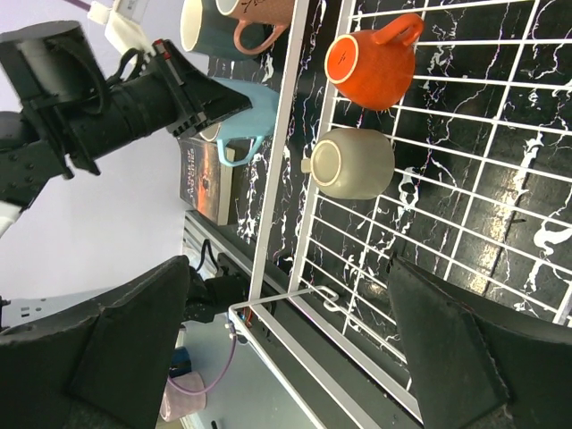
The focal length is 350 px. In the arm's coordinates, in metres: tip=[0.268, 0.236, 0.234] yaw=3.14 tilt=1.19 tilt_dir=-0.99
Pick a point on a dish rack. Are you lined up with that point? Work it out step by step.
Dish rack: pixel (507, 207)
Going straight down, the gripper lands at: (508, 243)
Offset right in the image ≈ 0.003 m
Offset up in the image ≈ 0.029 m
Image right, in the arm's axes = (cos(yaw), sin(yaw)) = (cos(3.14), sin(3.14)) = (-1.000, 0.002)
Image up, in the arm's axes = (-sin(yaw), cos(yaw)) = (-0.002, -1.000)
Move = offset right × image right + offset up × image up = 0.003 × (-1.000, 0.002) + 0.029 × (-0.002, -1.000) = (-0.003, -0.029) m
New position = tip + move = (0.268, 0.236) + (-0.003, -0.029) = (0.265, 0.207) m
Length of the move = √((-0.003)² + (-0.029)²) = 0.029 m
Lined up (within 0.02 m)? 0.029 ≥ 0.02, so no
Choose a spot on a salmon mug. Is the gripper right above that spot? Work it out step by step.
Salmon mug: pixel (370, 63)
Going straight down, the gripper lands at: (508, 243)
Offset right in the image ≈ -0.056 m
Offset up in the image ≈ 0.142 m
Image right, in the arm's axes = (cos(yaw), sin(yaw)) = (cos(3.14), sin(3.14)) = (-1.000, 0.002)
Image up, in the arm's axes = (-sin(yaw), cos(yaw)) = (-0.002, -1.000)
Move = offset right × image right + offset up × image up = -0.056 × (-1.000, 0.002) + 0.142 × (-0.002, -1.000) = (0.056, -0.142) m
New position = tip + move = (0.268, 0.236) + (0.056, -0.142) = (0.324, 0.094) m
Length of the move = √(0.056² + (-0.142)²) = 0.153 m
Lined up (within 0.02 m)? 0.153 ≥ 0.02, so no
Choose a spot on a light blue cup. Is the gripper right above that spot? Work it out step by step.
Light blue cup: pixel (255, 122)
Going straight down, the gripper lands at: (508, 243)
Offset right in the image ≈ -0.283 m
Offset up in the image ≈ 0.155 m
Image right, in the arm's axes = (cos(yaw), sin(yaw)) = (cos(3.14), sin(3.14)) = (-1.000, 0.002)
Image up, in the arm's axes = (-sin(yaw), cos(yaw)) = (-0.002, -1.000)
Move = offset right × image right + offset up × image up = -0.283 × (-1.000, 0.002) + 0.155 × (-0.002, -1.000) = (0.283, -0.156) m
New position = tip + move = (0.268, 0.236) + (0.283, -0.156) = (0.551, 0.080) m
Length of the move = √(0.283² + (-0.156)²) = 0.323 m
Lined up (within 0.02 m)? 0.323 ≥ 0.02, so no
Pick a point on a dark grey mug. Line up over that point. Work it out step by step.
Dark grey mug: pixel (207, 31)
Going straight down, the gripper lands at: (508, 243)
Offset right in the image ≈ -0.325 m
Offset up in the image ≈ 0.283 m
Image right, in the arm's axes = (cos(yaw), sin(yaw)) = (cos(3.14), sin(3.14)) = (-1.000, 0.002)
Image up, in the arm's axes = (-sin(yaw), cos(yaw)) = (-0.002, -1.000)
Move = offset right × image right + offset up × image up = -0.325 × (-1.000, 0.002) + 0.283 × (-0.002, -1.000) = (0.324, -0.284) m
New position = tip + move = (0.268, 0.236) + (0.324, -0.284) = (0.592, -0.048) m
Length of the move = √(0.324² + (-0.284)²) = 0.431 m
Already lined up (within 0.02 m)? 0.431 ≥ 0.02, so no
